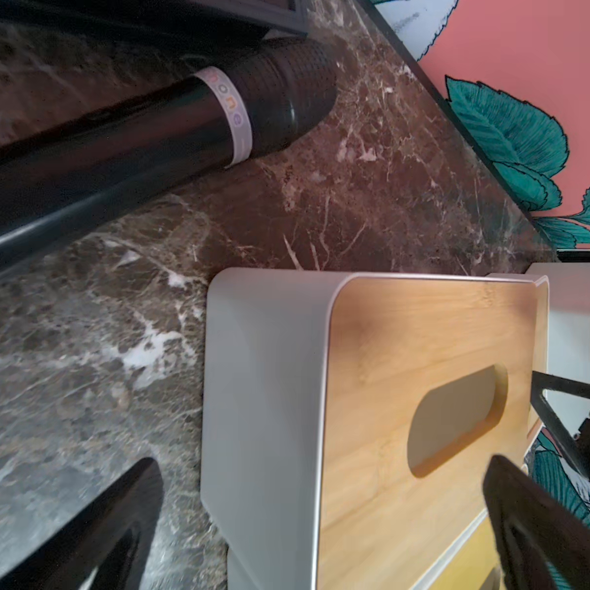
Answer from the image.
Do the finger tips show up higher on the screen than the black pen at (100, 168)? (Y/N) N.
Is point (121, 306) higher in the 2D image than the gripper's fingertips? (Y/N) Y.
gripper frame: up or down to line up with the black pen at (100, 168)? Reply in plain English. To aim directly at the black pen at (100, 168), the end effector must shift, in its own frame, up.
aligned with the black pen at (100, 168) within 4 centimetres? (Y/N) N
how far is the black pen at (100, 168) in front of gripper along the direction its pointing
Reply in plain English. Along the tool axis, the black pen at (100, 168) sits beyond the tool tip by 5.6 centimetres.
